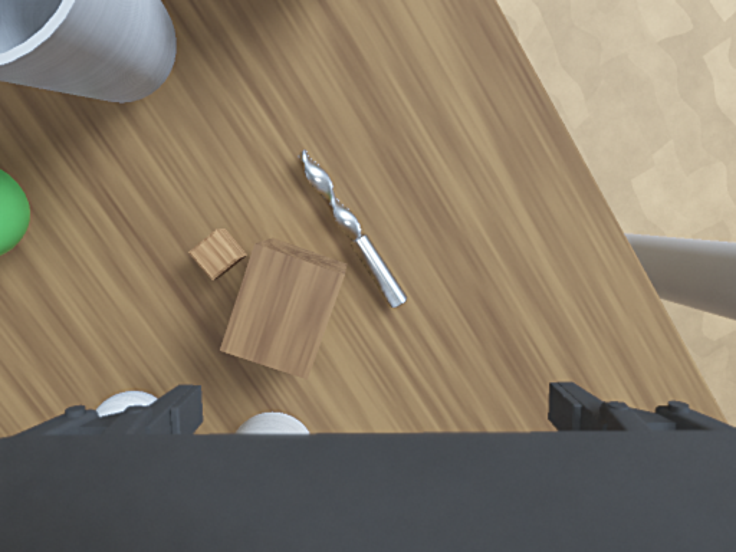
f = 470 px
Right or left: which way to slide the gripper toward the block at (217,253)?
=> left
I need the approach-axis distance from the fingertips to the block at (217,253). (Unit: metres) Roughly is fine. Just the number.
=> 0.10
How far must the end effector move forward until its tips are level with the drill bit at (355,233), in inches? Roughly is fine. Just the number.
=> 5
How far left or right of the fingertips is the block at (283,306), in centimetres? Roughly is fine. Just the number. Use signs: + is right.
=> -4
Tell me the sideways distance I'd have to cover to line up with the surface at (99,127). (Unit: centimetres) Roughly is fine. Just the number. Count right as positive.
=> -15
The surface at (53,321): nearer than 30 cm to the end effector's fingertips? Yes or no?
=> Yes
